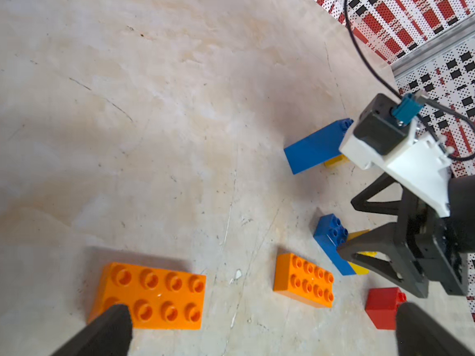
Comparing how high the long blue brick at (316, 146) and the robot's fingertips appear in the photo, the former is higher.
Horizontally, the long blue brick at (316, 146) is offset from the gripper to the right.
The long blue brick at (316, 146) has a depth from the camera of 30 centimeters.
